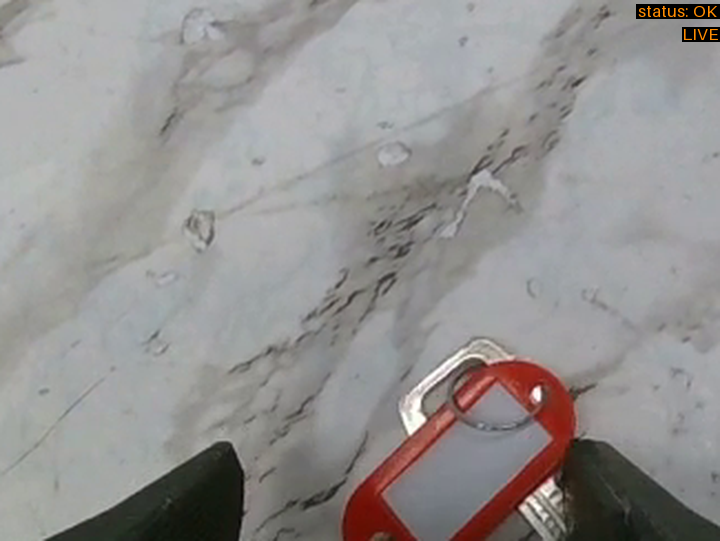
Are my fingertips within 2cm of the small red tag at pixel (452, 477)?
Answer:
Yes.
